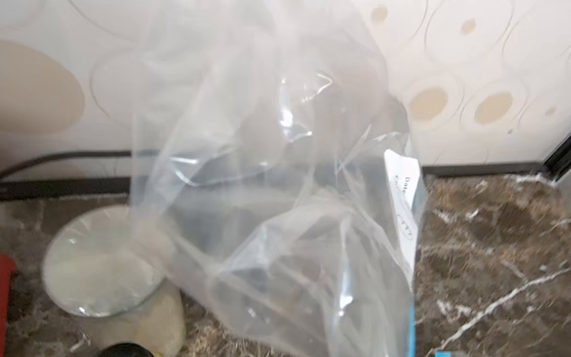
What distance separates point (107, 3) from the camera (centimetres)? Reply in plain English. Point (107, 3) appears at a camera distance of 34.5 centimetres.
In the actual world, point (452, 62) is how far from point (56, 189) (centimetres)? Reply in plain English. The distance separating point (452, 62) and point (56, 189) is roughly 47.1 centimetres.
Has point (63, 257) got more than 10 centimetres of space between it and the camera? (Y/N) Y.
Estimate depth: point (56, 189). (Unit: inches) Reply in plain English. The camera sees point (56, 189) at a depth of 18.0 inches.
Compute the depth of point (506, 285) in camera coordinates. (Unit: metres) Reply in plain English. The estimated depth of point (506, 285) from the camera is 0.439 metres.
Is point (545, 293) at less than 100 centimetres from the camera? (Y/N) Y.
